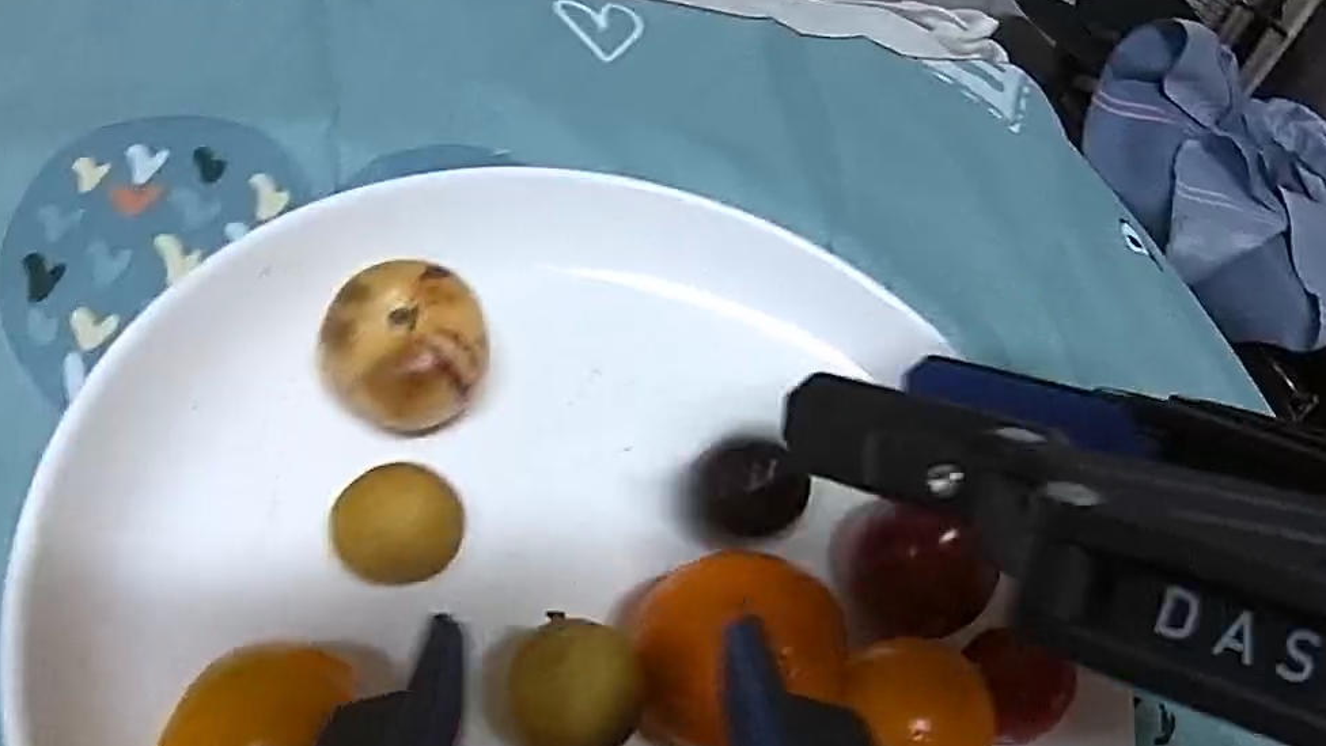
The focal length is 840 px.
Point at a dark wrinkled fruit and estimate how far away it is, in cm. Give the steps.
Pixel: (745, 488)
Edge pixels: (693, 488), (810, 488)
Size in pixels = 810 - 693 = 117 px
Physical size ≈ 2.8 cm
Depth = focal length × physical size / size in pixels = 840 × 2.8 / 117 = 20.1 cm
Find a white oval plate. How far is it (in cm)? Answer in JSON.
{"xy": [655, 322], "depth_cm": 23.0}
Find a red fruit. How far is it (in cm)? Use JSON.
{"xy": [1033, 685], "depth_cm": 16.7}
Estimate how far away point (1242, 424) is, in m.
0.129
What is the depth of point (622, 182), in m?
0.234
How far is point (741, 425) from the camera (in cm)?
22.4
